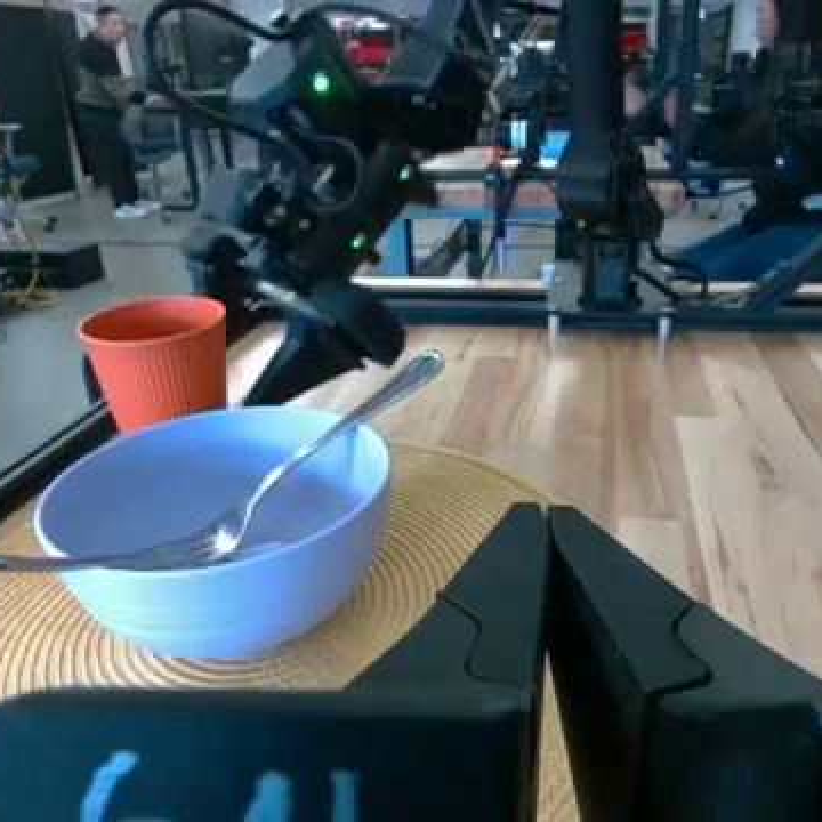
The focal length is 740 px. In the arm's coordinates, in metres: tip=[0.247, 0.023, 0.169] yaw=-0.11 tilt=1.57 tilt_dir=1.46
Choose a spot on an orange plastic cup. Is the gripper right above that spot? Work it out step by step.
Orange plastic cup: pixel (165, 375)
Going straight down, the gripper lands: below the picture
Gap right in the picture ≈ -0.208 m
Gap up in the picture ≈ 0.329 m
Picture right, in the arm's axes = (cos(yaw), sin(yaw)) = (cos(-0.11), sin(-0.11)) = (0.994, -0.110)
Picture up, in the arm's axes = (-sin(yaw), cos(yaw)) = (0.110, 0.994)
Move = gap right × picture right + gap up × picture up = -0.208 × (0.994, -0.110) + 0.329 × (0.110, 0.994) = (-0.171, 0.350) m
New position = tip + move = (0.247, 0.023) + (-0.171, 0.350) = (0.076, 0.373) m
Distance to move = √((-0.171)² + 0.350²) = 0.390 m
Lined up (within 0.02 m)? 0.390 ≥ 0.02, so no
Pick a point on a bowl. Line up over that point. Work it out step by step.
Bowl: pixel (154, 482)
Going straight down, the gripper lands: below the picture
Gap right in the picture ≈ -0.190 m
Gap up in the picture ≈ 0.257 m
Picture right, in the arm's axes = (cos(yaw), sin(yaw)) = (cos(-0.11), sin(-0.11)) = (0.994, -0.110)
Picture up, in the arm's axes = (-sin(yaw), cos(yaw)) = (0.110, 0.994)
Move = gap right × picture right + gap up × picture up = -0.190 × (0.994, -0.110) + 0.257 × (0.110, 0.994) = (-0.161, 0.276) m
New position = tip + move = (0.247, 0.023) + (-0.161, 0.276) = (0.086, 0.299) m
Distance to move = √((-0.161)² + 0.276²) = 0.320 m
Lined up before the move (within 0.02 m)? 0.320 ≥ 0.02, so no
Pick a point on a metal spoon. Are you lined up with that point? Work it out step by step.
Metal spoon: pixel (403, 384)
Going straight down, the gripper lands: below the picture
Gap right in the picture ≈ -0.062 m
Gap up in the picture ≈ 0.304 m
Picture right, in the arm's axes = (cos(yaw), sin(yaw)) = (cos(-0.11), sin(-0.11)) = (0.994, -0.110)
Picture up, in the arm's axes = (-sin(yaw), cos(yaw)) = (0.110, 0.994)
Move = gap right × picture right + gap up × picture up = -0.062 × (0.994, -0.110) + 0.304 × (0.110, 0.994) = (-0.028, 0.309) m
New position = tip + move = (0.247, 0.023) + (-0.028, 0.309) = (0.219, 0.332) m
Distance to move = √((-0.028)² + 0.309²) = 0.310 m
Lined up (within 0.02 m)? 0.310 ≥ 0.02, so no
